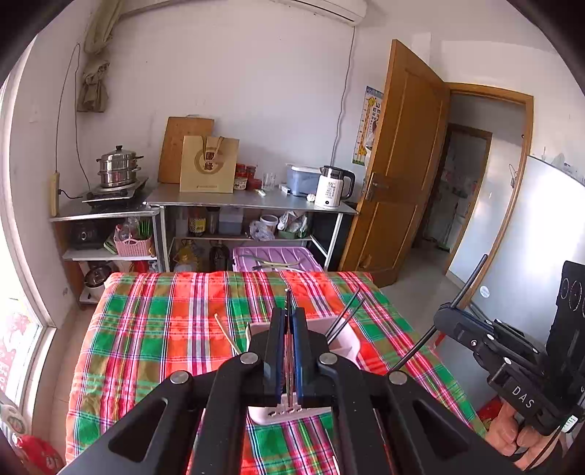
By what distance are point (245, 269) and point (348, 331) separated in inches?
41.10

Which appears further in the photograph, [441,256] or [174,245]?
[441,256]

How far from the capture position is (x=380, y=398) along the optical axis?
0.06 m

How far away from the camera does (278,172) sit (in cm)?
151.6

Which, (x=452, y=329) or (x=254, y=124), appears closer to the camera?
(x=452, y=329)

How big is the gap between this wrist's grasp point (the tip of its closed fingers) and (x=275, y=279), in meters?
0.49

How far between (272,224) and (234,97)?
92.7 centimetres

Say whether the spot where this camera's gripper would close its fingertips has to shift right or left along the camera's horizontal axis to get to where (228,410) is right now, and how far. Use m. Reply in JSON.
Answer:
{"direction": "left", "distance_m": 0.018}

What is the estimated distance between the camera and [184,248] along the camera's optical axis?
1.43 metres

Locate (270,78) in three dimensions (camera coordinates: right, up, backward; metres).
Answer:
(-0.130, 1.188, -1.150)

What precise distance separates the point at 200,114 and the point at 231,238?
87.4cm

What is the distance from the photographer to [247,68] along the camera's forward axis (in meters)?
1.07

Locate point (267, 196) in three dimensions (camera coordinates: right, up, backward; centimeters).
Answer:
(-13.5, 35.1, -130.1)

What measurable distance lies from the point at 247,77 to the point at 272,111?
316 mm

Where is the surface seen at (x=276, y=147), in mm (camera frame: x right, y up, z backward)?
(-92, 750, -1423)

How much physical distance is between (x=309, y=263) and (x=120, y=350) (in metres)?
1.24

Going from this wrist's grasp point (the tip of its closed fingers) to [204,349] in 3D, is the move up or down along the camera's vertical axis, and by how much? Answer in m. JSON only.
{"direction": "down", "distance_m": 0.142}

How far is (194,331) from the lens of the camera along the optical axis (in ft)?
1.33

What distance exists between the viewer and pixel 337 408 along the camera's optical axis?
0.06 metres

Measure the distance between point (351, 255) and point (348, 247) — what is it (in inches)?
3.37

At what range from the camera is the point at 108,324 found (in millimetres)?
342

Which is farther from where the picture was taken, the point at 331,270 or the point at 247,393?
the point at 331,270

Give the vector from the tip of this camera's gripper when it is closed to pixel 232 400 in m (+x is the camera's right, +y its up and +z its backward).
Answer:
(-0.018, -0.010, 0.073)

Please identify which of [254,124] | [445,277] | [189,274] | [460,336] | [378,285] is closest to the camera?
[460,336]

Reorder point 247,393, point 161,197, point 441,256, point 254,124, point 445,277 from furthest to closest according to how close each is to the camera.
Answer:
point 441,256
point 445,277
point 254,124
point 161,197
point 247,393

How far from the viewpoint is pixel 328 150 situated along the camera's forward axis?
60.75 inches

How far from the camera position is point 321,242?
1.59 meters
